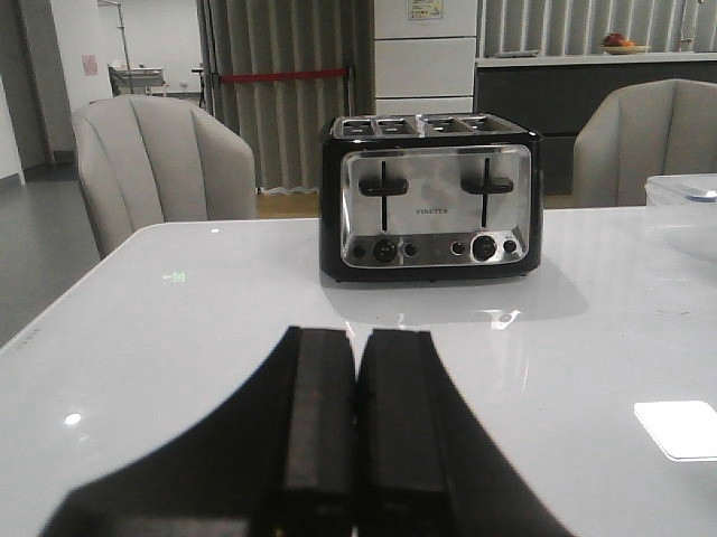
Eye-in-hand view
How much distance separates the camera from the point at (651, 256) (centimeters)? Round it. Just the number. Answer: 72
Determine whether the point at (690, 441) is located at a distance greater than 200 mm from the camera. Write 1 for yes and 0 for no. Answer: 1
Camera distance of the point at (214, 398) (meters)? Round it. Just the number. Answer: 0.45
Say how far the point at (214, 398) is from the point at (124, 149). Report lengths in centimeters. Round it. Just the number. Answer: 124
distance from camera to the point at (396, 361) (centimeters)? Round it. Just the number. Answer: 10
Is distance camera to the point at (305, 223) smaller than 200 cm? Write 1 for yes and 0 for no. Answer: 1
